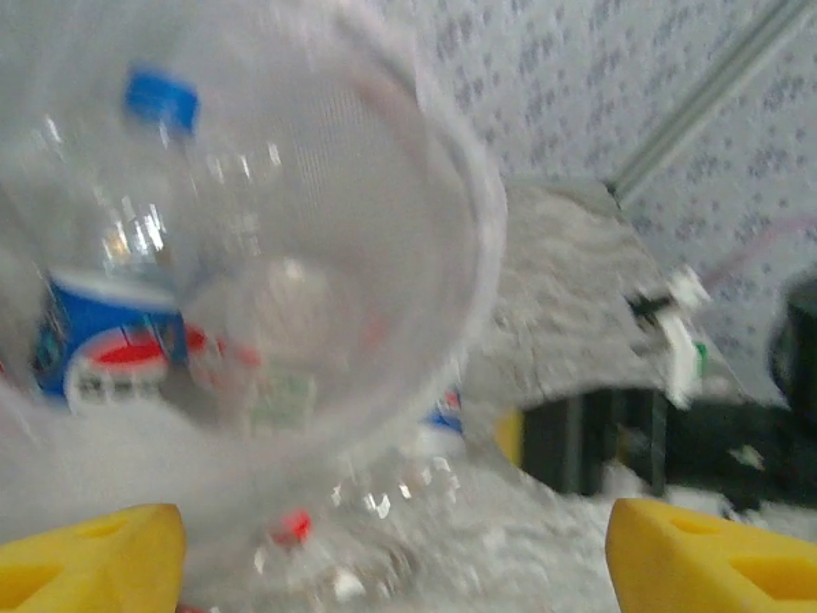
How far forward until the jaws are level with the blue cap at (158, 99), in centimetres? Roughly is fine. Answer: 17 centimetres
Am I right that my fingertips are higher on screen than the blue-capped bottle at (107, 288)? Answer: no
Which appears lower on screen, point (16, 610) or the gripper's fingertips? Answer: point (16, 610)
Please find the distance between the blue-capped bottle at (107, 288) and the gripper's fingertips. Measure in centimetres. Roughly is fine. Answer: 19 centimetres
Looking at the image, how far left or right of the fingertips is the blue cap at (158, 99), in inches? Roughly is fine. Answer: left 4 inches
